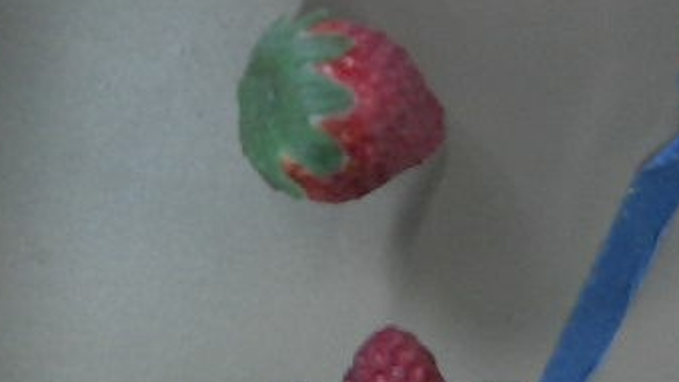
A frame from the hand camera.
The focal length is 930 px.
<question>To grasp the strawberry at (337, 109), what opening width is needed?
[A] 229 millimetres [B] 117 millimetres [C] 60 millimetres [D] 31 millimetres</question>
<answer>D</answer>
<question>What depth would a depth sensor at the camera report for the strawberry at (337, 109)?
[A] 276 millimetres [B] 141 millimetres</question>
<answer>B</answer>
